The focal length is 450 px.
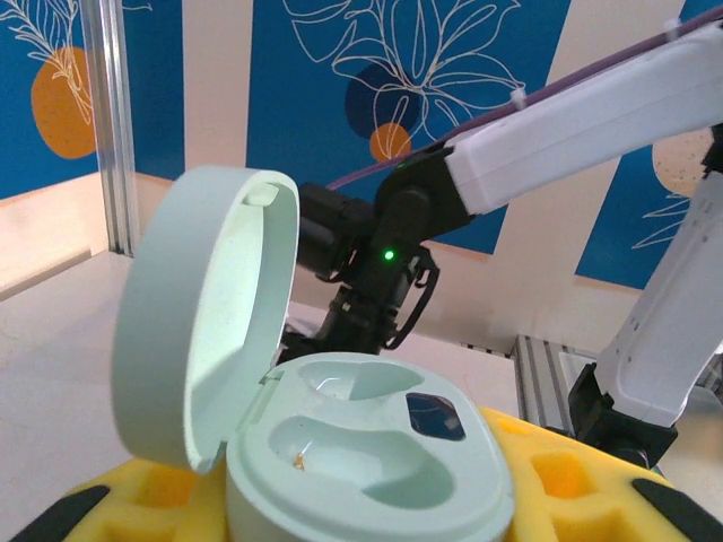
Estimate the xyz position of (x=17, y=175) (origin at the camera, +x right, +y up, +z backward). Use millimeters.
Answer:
(-477, 131, -609)

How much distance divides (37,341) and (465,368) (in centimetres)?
55.6

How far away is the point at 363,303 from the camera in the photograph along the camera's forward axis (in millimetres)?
369

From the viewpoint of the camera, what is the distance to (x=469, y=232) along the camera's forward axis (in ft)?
2.235

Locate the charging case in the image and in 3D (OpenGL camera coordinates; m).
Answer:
(372, 457), at (0.002, -0.034, -0.079)

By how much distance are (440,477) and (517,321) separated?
2.285ft

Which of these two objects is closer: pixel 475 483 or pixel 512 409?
pixel 475 483

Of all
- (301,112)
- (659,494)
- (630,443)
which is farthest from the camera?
(301,112)

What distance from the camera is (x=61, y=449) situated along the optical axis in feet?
1.371

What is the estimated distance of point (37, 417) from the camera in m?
0.447

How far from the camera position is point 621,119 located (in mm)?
282

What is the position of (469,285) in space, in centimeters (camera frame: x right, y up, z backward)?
(17.3, -2.4, -71.8)

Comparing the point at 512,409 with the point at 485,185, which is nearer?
the point at 485,185

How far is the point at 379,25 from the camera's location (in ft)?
1.962

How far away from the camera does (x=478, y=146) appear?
0.306 meters

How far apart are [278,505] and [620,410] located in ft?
1.247

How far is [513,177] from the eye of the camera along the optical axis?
310mm

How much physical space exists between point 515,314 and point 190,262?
710 millimetres
